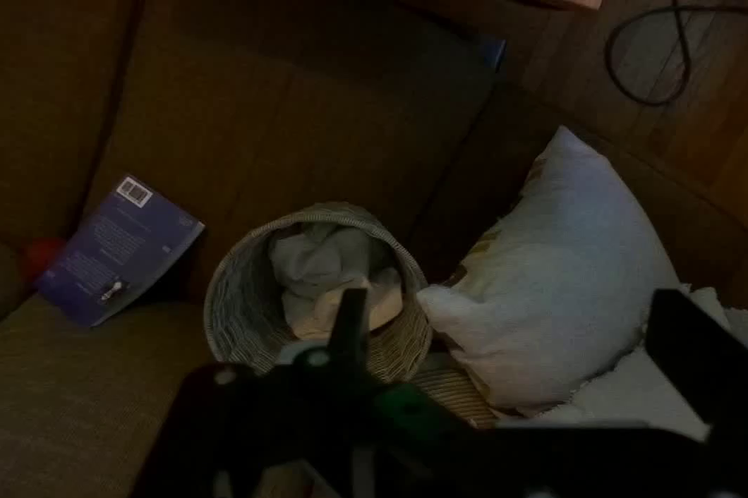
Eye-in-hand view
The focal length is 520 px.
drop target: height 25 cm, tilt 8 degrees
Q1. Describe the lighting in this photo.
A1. The scene is dimly lit, with much of it in shadow.

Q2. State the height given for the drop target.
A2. 25 cm

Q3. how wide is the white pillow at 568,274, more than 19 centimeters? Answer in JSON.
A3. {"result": true}

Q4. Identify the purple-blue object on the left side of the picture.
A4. a book

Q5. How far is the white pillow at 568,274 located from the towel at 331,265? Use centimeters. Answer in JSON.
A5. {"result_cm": 34.3}

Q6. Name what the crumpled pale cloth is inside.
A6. a woven basket

